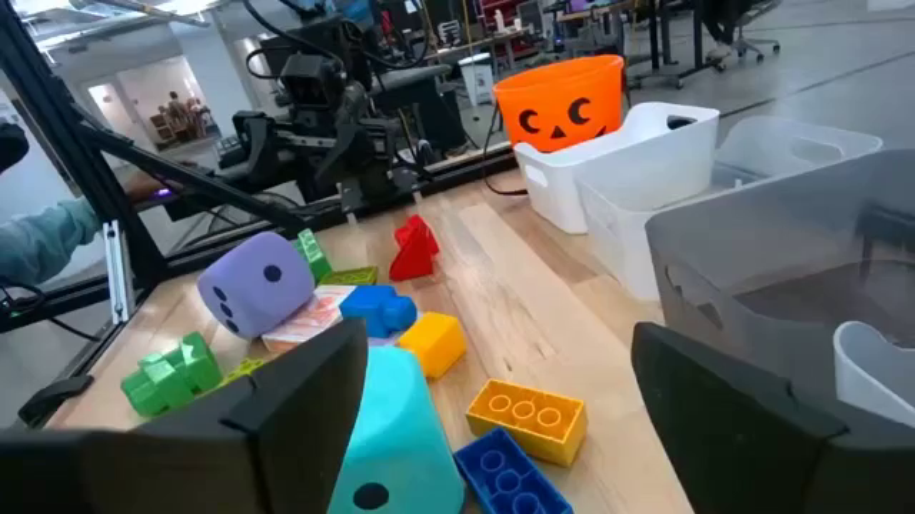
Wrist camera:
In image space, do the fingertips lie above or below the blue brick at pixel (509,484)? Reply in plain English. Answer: In the photo, the fingertips are above the blue brick at pixel (509,484).
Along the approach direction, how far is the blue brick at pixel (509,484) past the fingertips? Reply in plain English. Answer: About 8.3 cm along the axis.
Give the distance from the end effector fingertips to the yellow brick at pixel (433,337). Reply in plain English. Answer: Approximately 24.2 cm.
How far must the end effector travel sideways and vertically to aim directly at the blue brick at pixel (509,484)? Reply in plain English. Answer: 1.5 cm to the right and 13.2 cm down should do it.
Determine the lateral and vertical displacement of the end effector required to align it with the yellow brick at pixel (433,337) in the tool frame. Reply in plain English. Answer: To line the gripper up with the yellow brick at pixel (433,337) in its own frame, it should move 3.0 cm to the left and 12.0 cm down.
